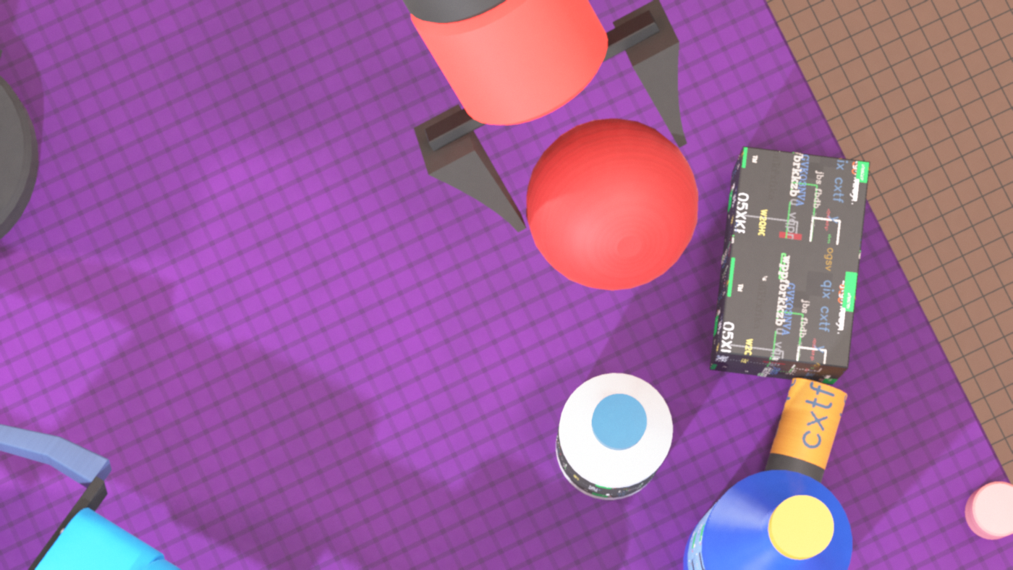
Straight-line distance, the battery @ <807, 428> to the cylinder @ <991, 511>: 0.12 m.
The distance of the box @ <790, 265> from the bottle @ <772, 527> is about 0.28 m.
Of the cylinder @ <991, 511> and the bottle @ <772, 527>, the one nearer the lens is the bottle.
The actual distance between the spot at pixel <780, 74> and the spot at pixel <602, 178> is close to 0.42 m.
